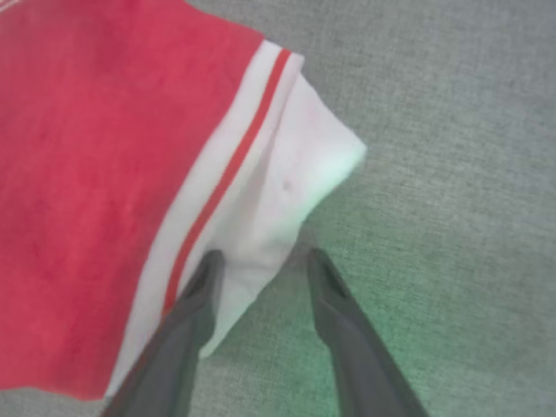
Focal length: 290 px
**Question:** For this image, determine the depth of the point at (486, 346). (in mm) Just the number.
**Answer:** 104

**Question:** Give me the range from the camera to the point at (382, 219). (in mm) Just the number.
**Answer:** 105

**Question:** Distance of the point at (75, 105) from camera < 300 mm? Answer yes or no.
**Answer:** yes

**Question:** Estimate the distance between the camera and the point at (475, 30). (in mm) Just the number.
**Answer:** 113

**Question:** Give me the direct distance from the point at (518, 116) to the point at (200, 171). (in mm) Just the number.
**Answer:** 119

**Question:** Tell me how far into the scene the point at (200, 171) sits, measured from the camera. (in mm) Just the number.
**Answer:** 100

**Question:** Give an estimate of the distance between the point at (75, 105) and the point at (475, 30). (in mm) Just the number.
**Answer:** 159

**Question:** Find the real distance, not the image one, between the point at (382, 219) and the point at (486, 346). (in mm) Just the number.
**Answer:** 58

